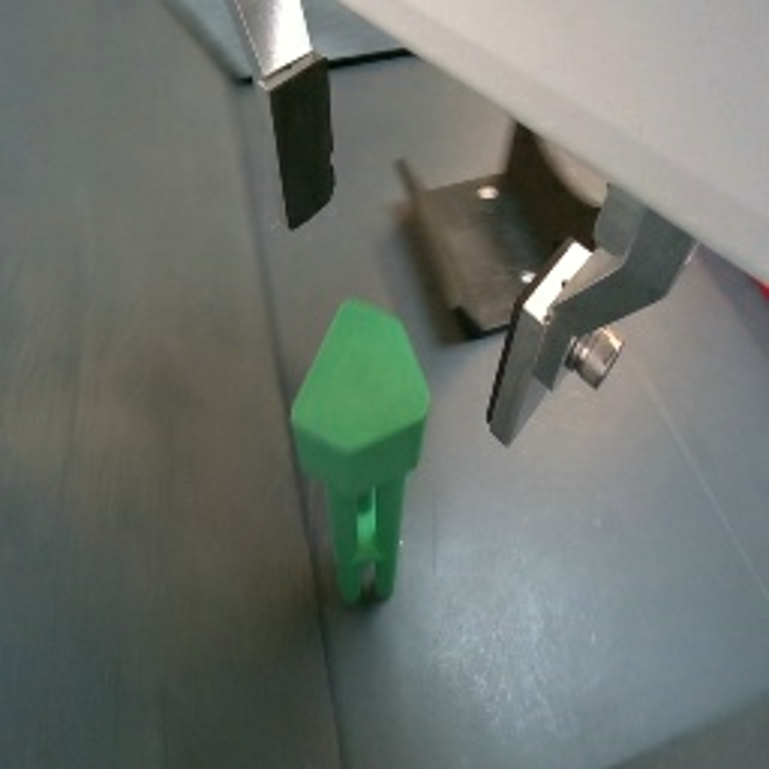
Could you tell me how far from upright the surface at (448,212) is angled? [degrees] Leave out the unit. 89
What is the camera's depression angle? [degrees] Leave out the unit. 56
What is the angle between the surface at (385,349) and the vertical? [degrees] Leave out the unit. 87
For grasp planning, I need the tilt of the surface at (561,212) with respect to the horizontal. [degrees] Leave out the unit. 88
